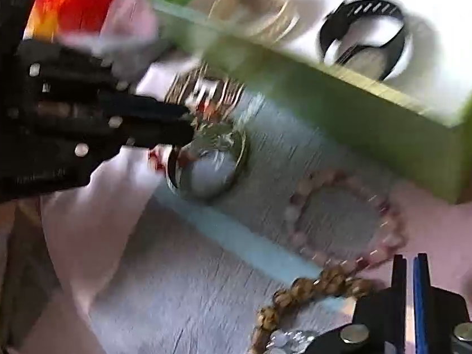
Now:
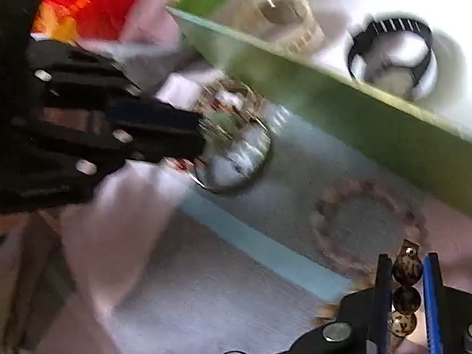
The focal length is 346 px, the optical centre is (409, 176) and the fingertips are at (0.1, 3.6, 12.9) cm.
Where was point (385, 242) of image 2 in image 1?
[358, 232]
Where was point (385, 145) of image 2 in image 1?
[357, 130]
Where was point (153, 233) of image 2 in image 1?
[129, 227]
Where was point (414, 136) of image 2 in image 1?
[385, 119]
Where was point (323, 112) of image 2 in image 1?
[296, 98]
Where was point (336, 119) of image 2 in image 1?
[309, 105]
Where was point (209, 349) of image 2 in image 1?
[184, 341]
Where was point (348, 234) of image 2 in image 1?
[321, 225]
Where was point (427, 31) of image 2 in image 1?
[402, 13]
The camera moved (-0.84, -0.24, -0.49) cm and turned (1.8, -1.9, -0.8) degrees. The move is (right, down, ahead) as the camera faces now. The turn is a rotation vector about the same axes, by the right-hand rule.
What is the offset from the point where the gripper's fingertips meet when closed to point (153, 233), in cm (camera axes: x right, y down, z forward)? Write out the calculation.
Match in image 1: (129, 227)
Lens distortion: too large to triangulate
Depth ≈ 18.6 cm
Right of the camera ≈ -17.5 cm
Down from the camera ≈ 3.9 cm
From the fingertips = (right, down, depth) - fingertips = (-17.5, 3.9, 18.6) - (0.1, 3.6, 12.9) = (-17.6, 0.3, 5.7) cm
Is that point where the fingertips would close? no
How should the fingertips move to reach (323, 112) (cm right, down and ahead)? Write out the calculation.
Match in image 1: (296, 98)
Lens distortion: too large to triangulate
Depth ≈ 17.8 cm
Right of the camera ≈ -4.6 cm
Down from the camera ≈ -3.4 cm
From the fingertips = (right, down, depth) - fingertips = (-4.6, -3.4, 17.8) - (0.1, 3.6, 12.9) = (-4.7, -7.0, 4.9) cm
Is that point where the fingertips would close? no
